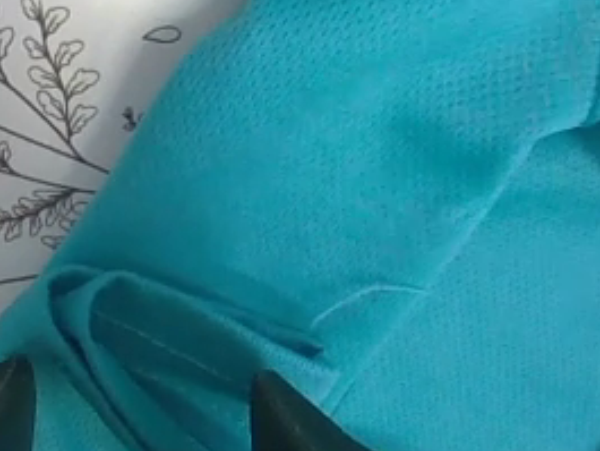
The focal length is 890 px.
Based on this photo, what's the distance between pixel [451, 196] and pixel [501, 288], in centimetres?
approx. 3.5 cm
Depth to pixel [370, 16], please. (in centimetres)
approx. 13.8 cm
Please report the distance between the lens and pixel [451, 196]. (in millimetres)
approx. 157 mm
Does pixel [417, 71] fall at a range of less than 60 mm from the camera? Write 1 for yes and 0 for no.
0
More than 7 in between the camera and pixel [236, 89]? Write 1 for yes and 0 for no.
0
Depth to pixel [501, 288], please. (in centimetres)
approx. 18.3 cm
